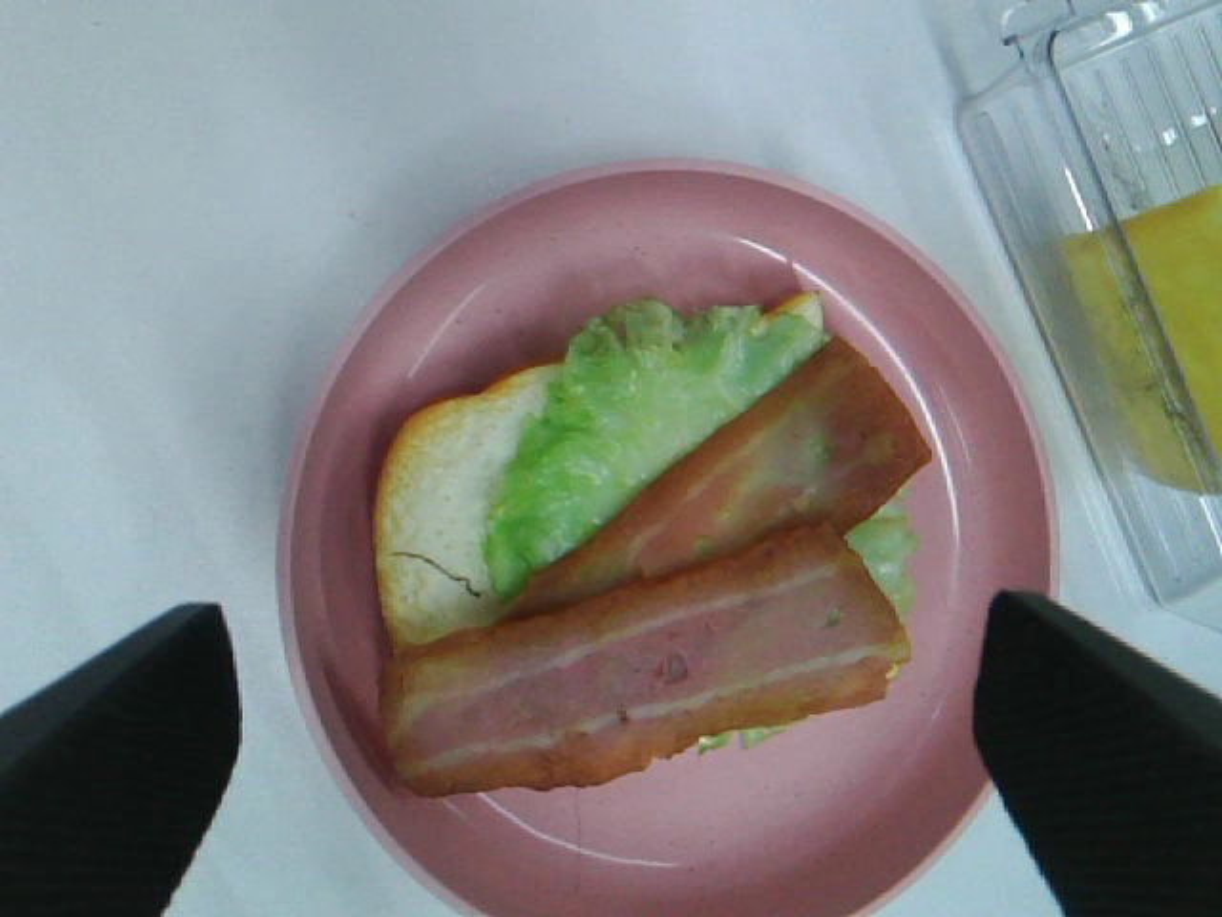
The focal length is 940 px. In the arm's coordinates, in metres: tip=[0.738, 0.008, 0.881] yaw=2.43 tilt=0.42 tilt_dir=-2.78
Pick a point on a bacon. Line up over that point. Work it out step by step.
Bacon: pixel (778, 631)
Spot straight below the gripper: (500, 541)
Error right in the image ≈ 0.071 m
Error up in the image ≈ -0.024 m
Image right, in the arm's axes = (cos(yaw), sin(yaw)) = (cos(2.43), sin(2.43)) = (-0.757, 0.653)
Image up, in the arm's axes = (-sin(yaw), cos(yaw)) = (-0.653, -0.757)
Move = error right × image right + error up × image up = 0.071 × (-0.757, 0.653) + (-0.024) × (-0.653, -0.757) = (-0.038, 0.065) m
Target = tip + move = (0.738, 0.008) + (-0.038, 0.065) = (0.700, 0.073) m
Distance to move = √((-0.038)² + 0.065²) = 0.075 m
Lined up already (within 0.02 m)? 0.075 ≥ 0.02, so no
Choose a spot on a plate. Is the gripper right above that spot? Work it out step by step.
Plate: pixel (808, 822)
Spot straight below the gripper: (500, 541)
Error right in the image ≈ 0.090 m
Error up in the image ≈ -0.082 m
Image right, in the arm's axes = (cos(yaw), sin(yaw)) = (cos(2.43), sin(2.43)) = (-0.757, 0.653)
Image up, in the arm's axes = (-sin(yaw), cos(yaw)) = (-0.653, -0.757)
Move = error right × image right + error up × image up = 0.090 × (-0.757, 0.653) + (-0.082) × (-0.653, -0.757) = (-0.015, 0.121) m
Target = tip + move = (0.738, 0.008) + (-0.015, 0.121) = (0.723, 0.129) m
Distance to move = √((-0.015)² + 0.121²) = 0.122 m
Lined up (within 0.02 m)? 0.122 ≥ 0.02, so no
